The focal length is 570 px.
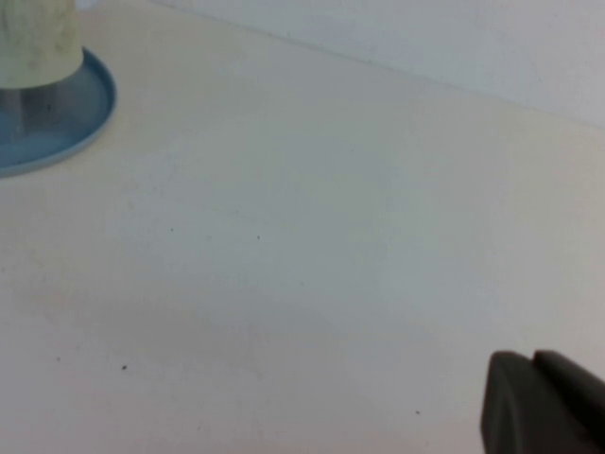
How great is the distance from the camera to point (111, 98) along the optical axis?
397 mm

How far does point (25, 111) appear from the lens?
13.86 inches

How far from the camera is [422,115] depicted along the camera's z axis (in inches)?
19.48

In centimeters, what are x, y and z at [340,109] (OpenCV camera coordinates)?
(3.3, -10.7, 47.1)

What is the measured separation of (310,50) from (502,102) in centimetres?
19.0

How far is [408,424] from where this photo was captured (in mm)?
269

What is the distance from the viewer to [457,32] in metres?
0.53

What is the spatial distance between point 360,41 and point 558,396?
493 millimetres

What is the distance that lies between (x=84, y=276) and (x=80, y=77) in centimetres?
18.6

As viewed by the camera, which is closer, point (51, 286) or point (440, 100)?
point (51, 286)

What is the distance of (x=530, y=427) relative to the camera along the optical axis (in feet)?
0.29

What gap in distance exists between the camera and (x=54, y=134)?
1.172 ft

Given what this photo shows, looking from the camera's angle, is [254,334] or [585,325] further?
[585,325]

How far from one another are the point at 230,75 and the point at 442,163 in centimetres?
18.4

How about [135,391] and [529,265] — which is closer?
[135,391]

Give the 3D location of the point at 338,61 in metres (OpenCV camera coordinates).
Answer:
(0.036, -0.166, 0.536)

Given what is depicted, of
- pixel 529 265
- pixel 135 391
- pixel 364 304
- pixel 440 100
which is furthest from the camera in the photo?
pixel 440 100

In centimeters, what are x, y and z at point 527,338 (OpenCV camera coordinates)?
(12.8, 5.6, 32.7)

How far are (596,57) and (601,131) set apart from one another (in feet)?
0.24

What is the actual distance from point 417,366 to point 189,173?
0.18 metres

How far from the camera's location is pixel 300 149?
1.355ft

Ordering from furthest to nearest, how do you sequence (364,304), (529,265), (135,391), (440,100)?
(440,100) > (529,265) > (364,304) > (135,391)

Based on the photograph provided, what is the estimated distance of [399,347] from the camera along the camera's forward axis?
301 millimetres
